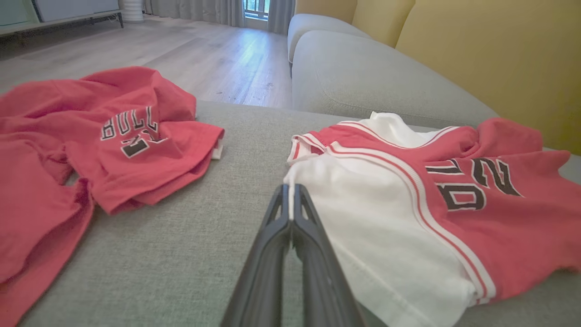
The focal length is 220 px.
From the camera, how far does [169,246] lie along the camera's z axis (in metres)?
0.140

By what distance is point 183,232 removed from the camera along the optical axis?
0.148 metres

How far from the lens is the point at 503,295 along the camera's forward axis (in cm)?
13.6

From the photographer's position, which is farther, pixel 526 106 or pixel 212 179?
pixel 526 106

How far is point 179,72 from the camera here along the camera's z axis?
1.404m

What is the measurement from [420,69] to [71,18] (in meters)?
2.402

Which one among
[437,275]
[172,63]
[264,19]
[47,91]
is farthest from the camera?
[264,19]

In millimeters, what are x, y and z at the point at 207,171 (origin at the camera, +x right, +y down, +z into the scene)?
(-73, -2, 195)

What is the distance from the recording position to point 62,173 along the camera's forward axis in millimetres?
167

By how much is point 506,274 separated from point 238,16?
3.702m

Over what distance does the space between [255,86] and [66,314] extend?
145.7 cm

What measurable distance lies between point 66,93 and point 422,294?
1.155 ft

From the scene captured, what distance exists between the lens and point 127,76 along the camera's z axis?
0.819 ft

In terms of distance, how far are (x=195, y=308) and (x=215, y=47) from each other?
2.337 metres

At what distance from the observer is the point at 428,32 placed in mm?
1065

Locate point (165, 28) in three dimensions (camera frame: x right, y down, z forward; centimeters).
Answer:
(-136.3, -157.8, 234.9)

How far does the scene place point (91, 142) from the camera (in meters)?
0.184

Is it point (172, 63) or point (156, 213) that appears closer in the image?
point (156, 213)

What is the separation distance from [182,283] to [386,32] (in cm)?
181.5

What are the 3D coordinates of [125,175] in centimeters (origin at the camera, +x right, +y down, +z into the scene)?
(-11.3, 0.2, 14.9)

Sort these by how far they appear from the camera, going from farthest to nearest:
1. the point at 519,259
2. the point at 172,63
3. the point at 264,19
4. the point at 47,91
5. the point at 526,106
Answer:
the point at 264,19 → the point at 172,63 → the point at 526,106 → the point at 47,91 → the point at 519,259

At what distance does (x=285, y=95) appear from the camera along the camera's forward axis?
1372mm

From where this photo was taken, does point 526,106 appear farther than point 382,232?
Yes
